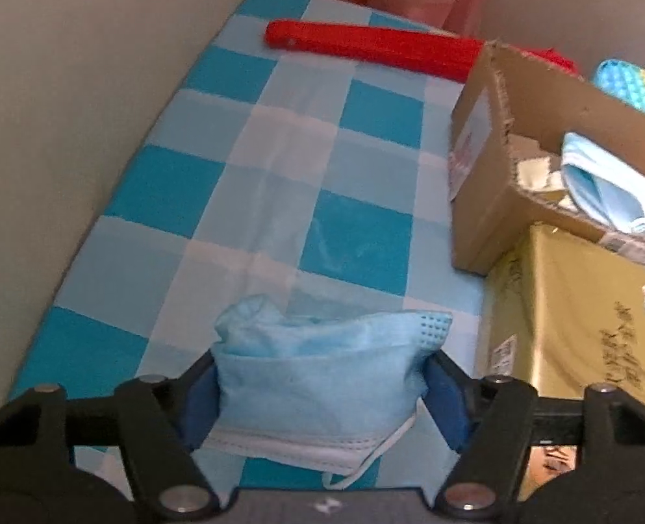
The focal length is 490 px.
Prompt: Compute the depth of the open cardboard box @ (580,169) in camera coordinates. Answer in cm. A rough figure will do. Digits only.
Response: 27

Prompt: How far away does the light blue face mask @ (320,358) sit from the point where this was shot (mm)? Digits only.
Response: 123

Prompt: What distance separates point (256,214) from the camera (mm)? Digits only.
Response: 254

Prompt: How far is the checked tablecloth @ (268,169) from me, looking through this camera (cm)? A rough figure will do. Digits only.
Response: 27

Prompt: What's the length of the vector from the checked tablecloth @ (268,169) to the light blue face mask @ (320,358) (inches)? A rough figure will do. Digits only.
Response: 7

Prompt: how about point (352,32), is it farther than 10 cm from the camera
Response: yes

